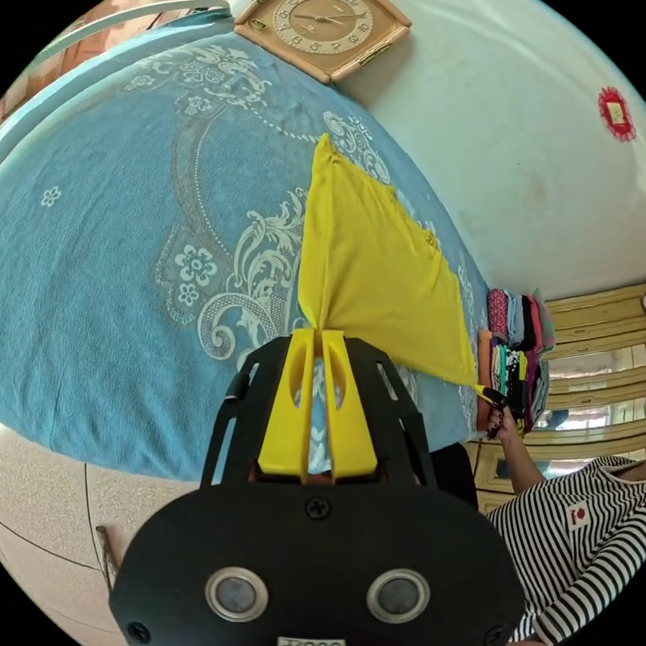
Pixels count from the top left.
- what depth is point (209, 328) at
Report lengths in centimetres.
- 22.8 cm or so.
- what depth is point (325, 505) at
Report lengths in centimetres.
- 4.6 cm or so.
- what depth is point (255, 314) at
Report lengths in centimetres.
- 27.0 cm or so.
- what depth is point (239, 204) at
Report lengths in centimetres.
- 27.9 cm or so.
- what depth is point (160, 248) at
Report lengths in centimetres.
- 20.1 cm or so.
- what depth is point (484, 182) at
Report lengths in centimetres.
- 87.1 cm or so.
